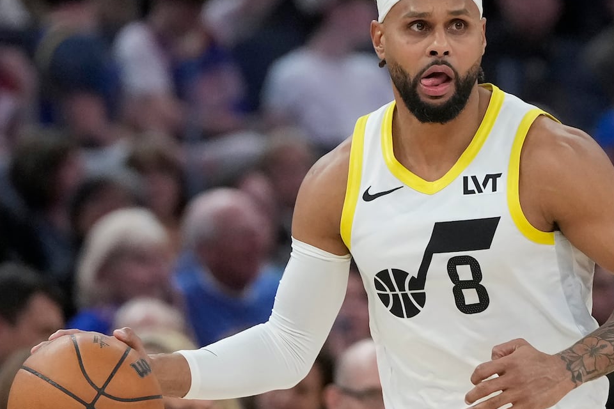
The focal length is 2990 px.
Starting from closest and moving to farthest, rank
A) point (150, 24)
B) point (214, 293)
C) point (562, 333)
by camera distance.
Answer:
1. point (562, 333)
2. point (214, 293)
3. point (150, 24)

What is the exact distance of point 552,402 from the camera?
6.95 meters

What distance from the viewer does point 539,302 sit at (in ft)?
24.9

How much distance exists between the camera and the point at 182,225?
17542 millimetres

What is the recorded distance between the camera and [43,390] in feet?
25.1

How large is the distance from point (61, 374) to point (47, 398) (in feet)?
0.25

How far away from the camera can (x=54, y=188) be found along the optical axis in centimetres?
1642

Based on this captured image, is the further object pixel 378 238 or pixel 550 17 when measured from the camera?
pixel 550 17

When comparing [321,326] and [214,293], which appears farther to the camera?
[214,293]

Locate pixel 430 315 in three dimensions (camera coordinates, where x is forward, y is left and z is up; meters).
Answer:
(7.67, -0.32, -0.29)

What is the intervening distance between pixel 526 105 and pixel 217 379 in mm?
1120

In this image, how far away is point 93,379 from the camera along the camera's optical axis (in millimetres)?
7668

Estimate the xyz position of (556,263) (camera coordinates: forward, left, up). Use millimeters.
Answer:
(7637, -638, -151)

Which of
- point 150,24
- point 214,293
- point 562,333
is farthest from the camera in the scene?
point 150,24

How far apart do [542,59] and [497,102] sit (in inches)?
531

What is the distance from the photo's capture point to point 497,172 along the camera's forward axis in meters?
7.71

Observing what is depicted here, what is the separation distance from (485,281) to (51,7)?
40.2ft

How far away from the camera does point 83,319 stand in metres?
14.0

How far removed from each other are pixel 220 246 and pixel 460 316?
328 inches

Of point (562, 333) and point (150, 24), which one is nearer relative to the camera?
point (562, 333)

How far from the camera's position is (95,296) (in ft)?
48.2

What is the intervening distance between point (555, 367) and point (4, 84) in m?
11.5

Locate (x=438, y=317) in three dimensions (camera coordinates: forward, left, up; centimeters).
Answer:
(765, -34, -29)
